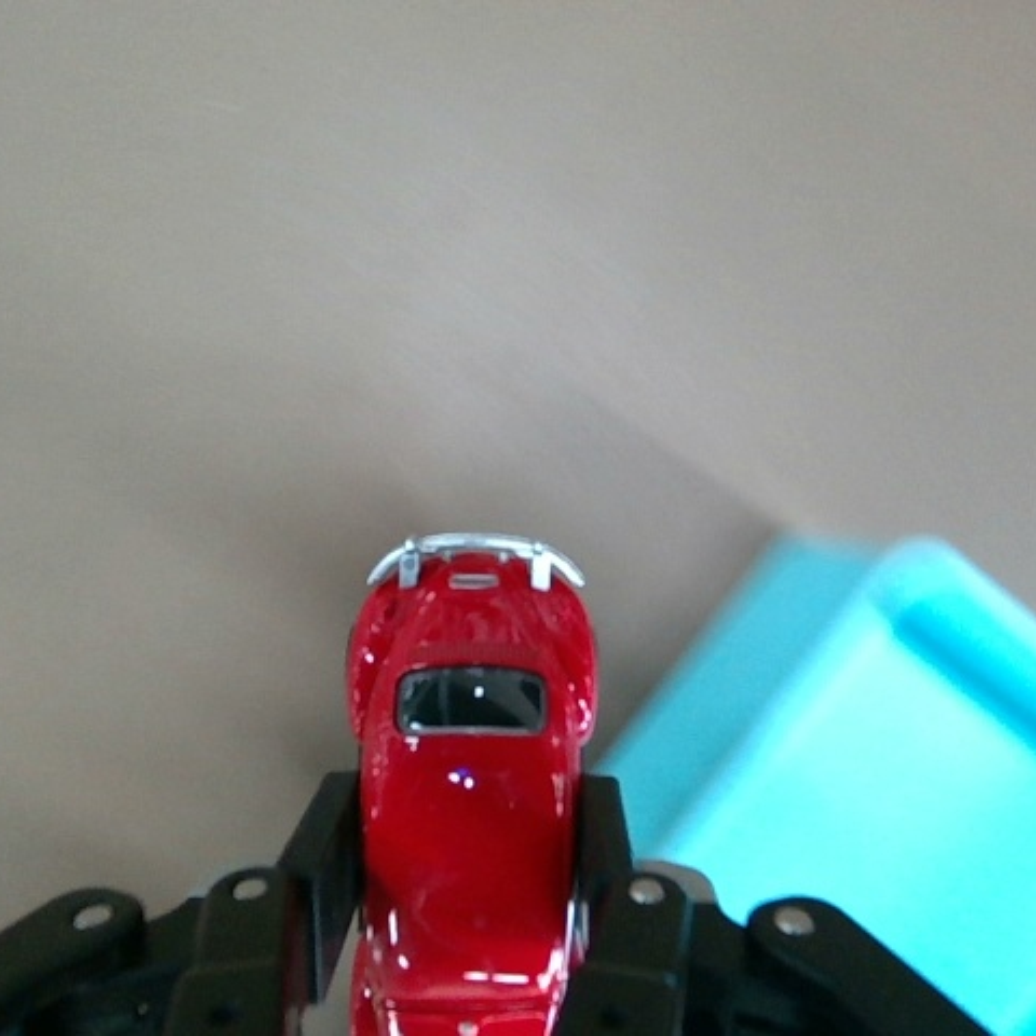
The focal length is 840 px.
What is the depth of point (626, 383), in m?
0.309
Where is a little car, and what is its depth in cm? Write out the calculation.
Position in the image: (473, 646)
Opposite edges: (361, 784), (577, 784)
Size in the image = 577 - 361 = 216 px
Actual size: about 3.5 cm
Depth = focal length * actual size / size in the image = 840 * 3.5 / 216 = 13.6 cm
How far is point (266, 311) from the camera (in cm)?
29.8
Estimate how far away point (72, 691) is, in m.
0.312
